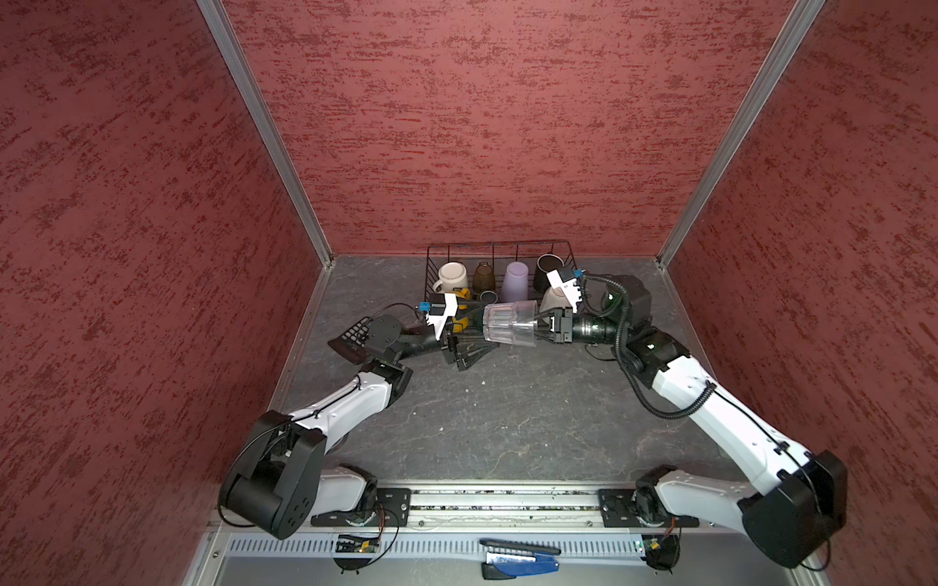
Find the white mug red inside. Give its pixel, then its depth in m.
(452, 276), 1.046 m
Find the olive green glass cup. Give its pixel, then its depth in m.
(483, 277), 1.054 m
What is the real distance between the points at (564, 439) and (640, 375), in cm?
36.1
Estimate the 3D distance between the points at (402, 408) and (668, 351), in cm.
63.1
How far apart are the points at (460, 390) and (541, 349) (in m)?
0.256
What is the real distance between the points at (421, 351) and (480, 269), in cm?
45.2
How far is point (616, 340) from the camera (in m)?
0.571
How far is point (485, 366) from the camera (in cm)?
97.5
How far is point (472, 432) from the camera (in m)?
0.859
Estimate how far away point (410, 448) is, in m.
0.837
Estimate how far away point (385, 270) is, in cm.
120.3
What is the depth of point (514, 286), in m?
1.026
